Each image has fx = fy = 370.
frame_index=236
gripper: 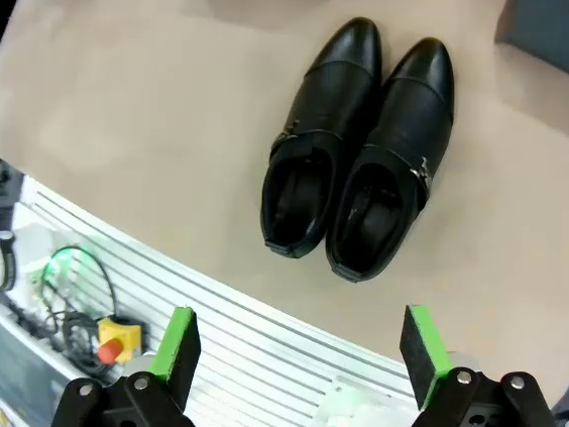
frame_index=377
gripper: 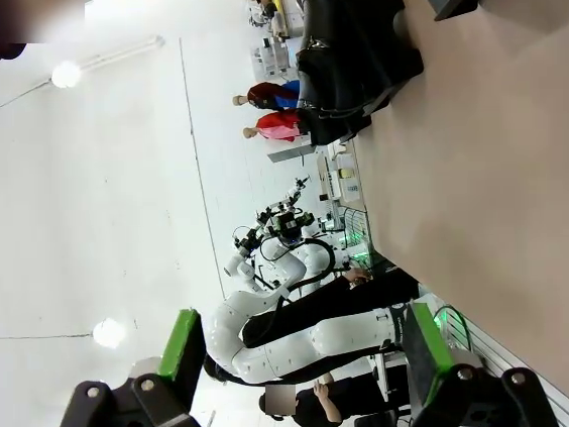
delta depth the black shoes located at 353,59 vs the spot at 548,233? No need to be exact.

Approximately 275 millimeters.

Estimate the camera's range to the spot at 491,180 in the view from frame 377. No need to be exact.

It's about 383 millimeters away.

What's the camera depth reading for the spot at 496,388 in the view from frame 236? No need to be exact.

92 millimeters, roughly.

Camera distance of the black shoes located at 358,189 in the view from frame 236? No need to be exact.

About 311 millimeters.

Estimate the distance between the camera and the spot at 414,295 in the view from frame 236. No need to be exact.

Approximately 393 millimeters.

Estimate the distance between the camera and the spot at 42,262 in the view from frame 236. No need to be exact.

About 667 millimeters.

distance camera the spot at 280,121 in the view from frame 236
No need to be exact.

The spot at 280,121 in the view from frame 236 sits about 420 millimeters away.

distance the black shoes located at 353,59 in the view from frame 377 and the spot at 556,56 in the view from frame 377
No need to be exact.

Around 379 millimeters, point to point.

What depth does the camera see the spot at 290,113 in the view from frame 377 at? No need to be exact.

The depth is 5026 millimeters.

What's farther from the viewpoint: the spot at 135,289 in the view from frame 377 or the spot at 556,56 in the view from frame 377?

My answer is the spot at 135,289 in the view from frame 377.

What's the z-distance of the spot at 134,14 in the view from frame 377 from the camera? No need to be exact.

4168 millimeters or so.

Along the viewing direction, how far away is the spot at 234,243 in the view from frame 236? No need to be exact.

I'd say 445 millimeters.

